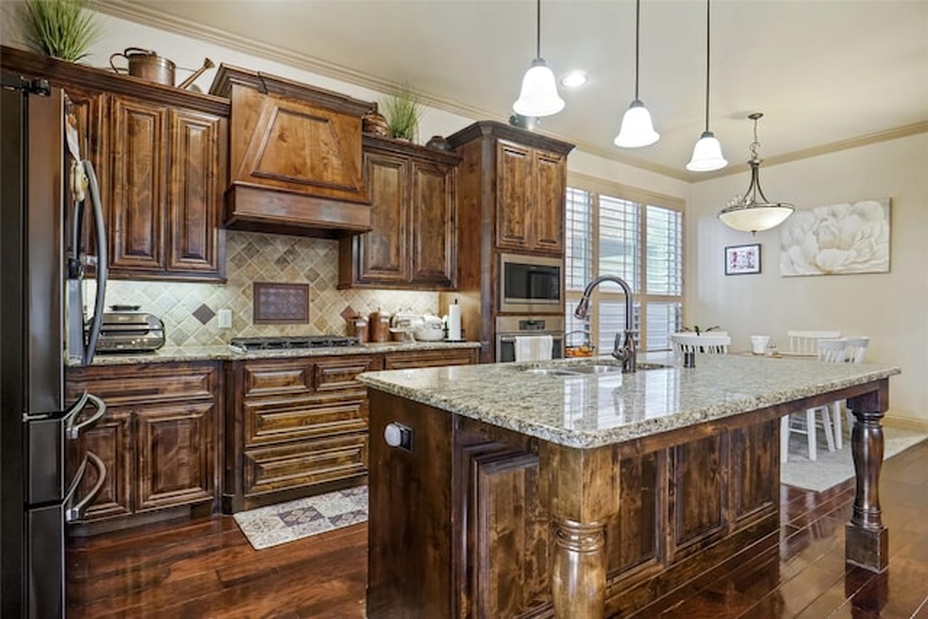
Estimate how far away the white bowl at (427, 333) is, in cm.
379.3
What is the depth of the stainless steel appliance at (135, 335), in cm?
265.4
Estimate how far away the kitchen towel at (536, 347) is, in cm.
393.8
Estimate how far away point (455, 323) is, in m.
3.88
